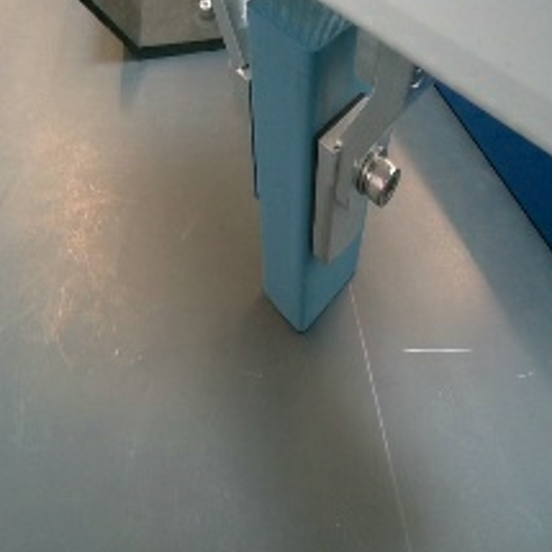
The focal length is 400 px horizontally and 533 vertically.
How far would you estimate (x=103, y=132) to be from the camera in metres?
0.235

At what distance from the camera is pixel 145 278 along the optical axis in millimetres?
190

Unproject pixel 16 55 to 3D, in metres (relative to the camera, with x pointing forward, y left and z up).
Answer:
(0.269, 0.173, 0.111)

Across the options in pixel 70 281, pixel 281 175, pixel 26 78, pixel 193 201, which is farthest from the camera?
pixel 26 78

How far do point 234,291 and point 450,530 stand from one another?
0.371 feet

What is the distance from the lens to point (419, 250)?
0.195m

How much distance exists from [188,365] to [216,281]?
34 mm

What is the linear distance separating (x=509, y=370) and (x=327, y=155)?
11.2cm

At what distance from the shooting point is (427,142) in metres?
0.228

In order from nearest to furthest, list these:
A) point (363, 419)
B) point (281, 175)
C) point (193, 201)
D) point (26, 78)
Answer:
point (281, 175) < point (363, 419) < point (193, 201) < point (26, 78)

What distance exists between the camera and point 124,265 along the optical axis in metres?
0.194

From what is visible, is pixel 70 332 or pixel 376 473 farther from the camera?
pixel 70 332

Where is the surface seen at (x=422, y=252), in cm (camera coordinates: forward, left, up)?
(19.5, -7.2, 0.8)

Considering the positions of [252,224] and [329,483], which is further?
[252,224]

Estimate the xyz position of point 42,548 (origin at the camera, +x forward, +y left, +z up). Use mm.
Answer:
(141, 83, -72)

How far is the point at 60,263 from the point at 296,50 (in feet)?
0.481

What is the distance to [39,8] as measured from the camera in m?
0.293

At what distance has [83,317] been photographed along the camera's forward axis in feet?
0.596

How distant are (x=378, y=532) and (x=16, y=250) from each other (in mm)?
192

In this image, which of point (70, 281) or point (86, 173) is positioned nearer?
point (70, 281)

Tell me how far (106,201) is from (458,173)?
19.0cm

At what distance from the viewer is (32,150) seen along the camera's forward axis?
230mm

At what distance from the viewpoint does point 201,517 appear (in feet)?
0.475
